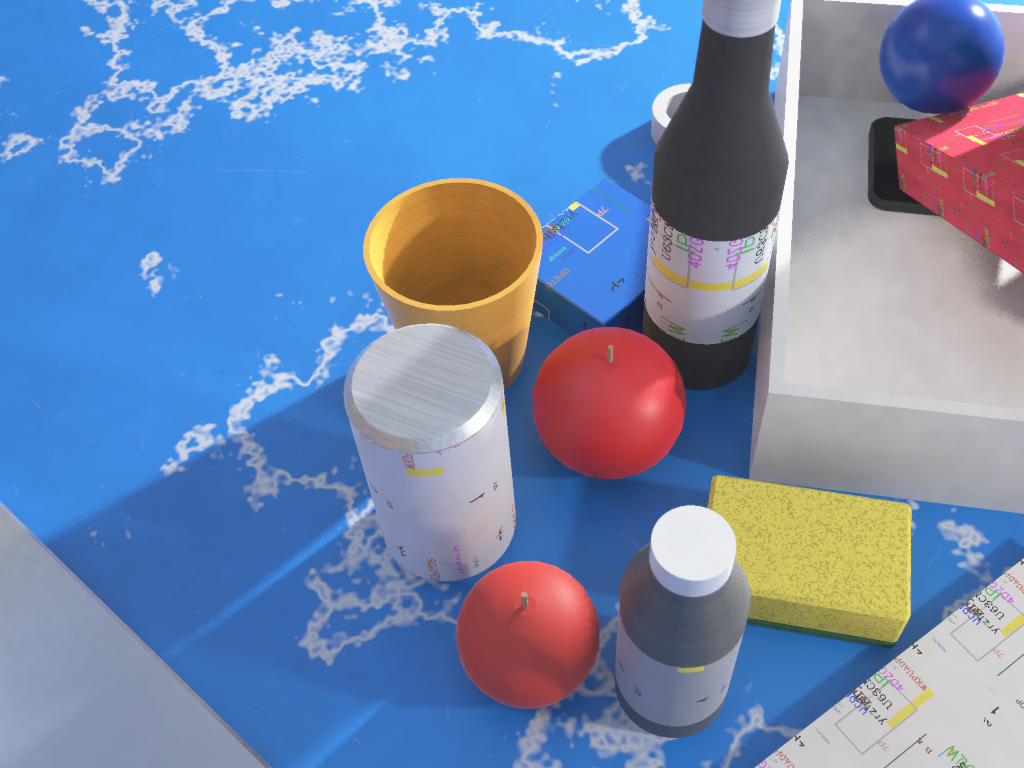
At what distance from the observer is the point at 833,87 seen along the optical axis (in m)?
0.724

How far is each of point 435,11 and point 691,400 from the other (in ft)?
1.239

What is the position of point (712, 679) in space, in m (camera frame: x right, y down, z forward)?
(0.079, 0.117, 0.448)

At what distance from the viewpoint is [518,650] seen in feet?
1.530

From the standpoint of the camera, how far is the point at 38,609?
535mm

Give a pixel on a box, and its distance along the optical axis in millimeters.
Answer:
[595,262], 622 millimeters

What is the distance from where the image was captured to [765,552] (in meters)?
0.510

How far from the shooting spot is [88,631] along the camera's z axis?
527 millimetres

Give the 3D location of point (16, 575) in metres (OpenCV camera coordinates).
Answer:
(-0.239, 0.092, 0.546)

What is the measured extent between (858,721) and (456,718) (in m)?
0.174

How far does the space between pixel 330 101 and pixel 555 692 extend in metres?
0.449

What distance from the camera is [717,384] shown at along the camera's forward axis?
602mm

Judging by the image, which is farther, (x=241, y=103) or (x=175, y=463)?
(x=241, y=103)

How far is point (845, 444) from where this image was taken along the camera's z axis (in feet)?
1.744

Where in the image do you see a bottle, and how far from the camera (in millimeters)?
[680, 623], 414 millimeters

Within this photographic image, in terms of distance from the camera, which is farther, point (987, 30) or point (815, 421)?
point (987, 30)

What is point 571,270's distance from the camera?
2.034 feet

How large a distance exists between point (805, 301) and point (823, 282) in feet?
0.060
